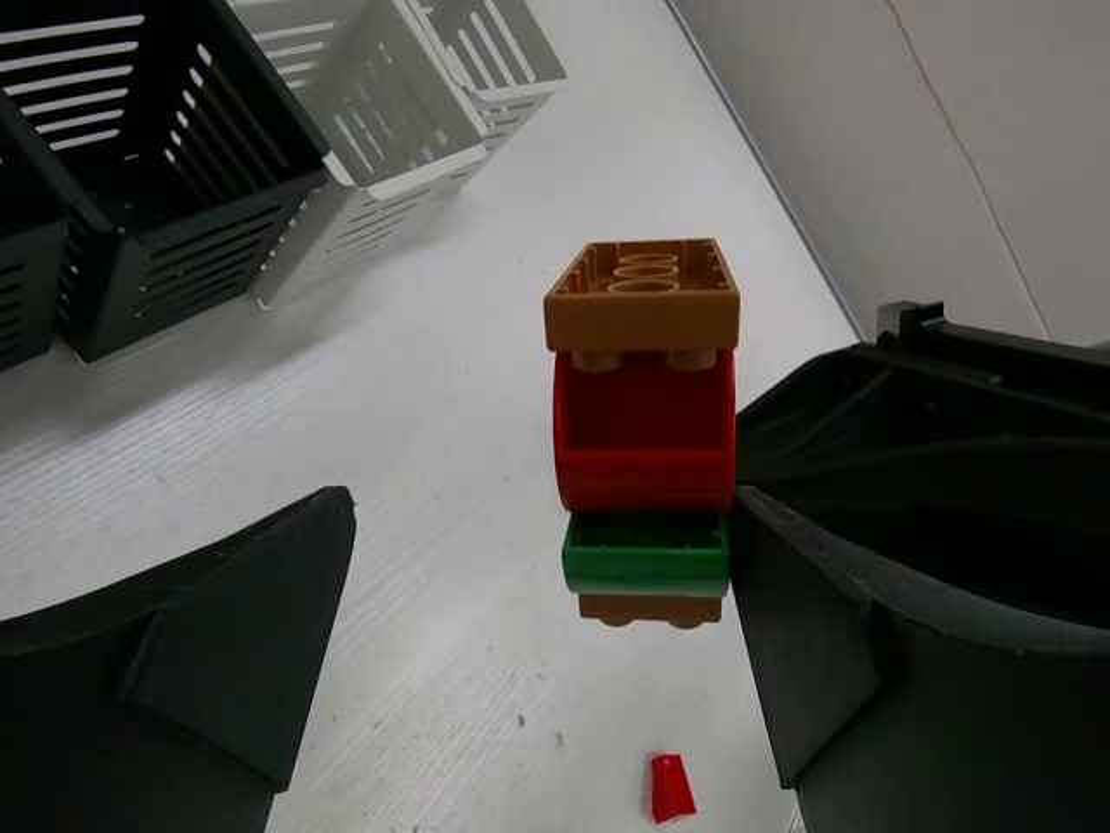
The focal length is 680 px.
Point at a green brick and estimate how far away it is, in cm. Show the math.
Location: (621, 554)
Edges: (562, 554), (727, 554)
Apparent size = 727 − 562 = 165 px
True size ≈ 2.8 cm
Distance = focal length × true size ÷ apparent size = 680 × 2.8 ÷ 165 = 11.5 cm
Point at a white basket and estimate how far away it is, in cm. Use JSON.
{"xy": [359, 65], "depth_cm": 30.8}
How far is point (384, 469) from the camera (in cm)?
33.7
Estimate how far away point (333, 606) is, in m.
0.140
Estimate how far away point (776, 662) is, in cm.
11.5
